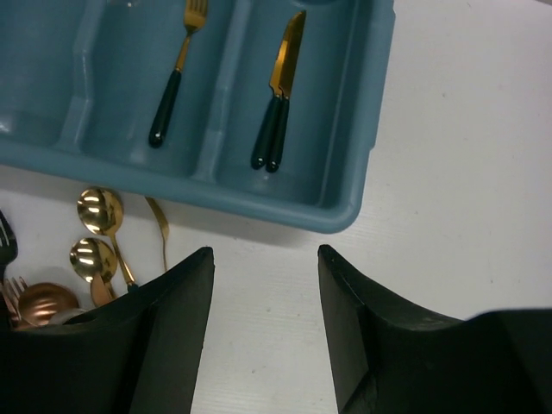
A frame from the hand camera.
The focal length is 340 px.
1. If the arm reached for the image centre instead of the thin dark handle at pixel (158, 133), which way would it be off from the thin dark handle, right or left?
right
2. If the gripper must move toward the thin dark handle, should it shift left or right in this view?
left
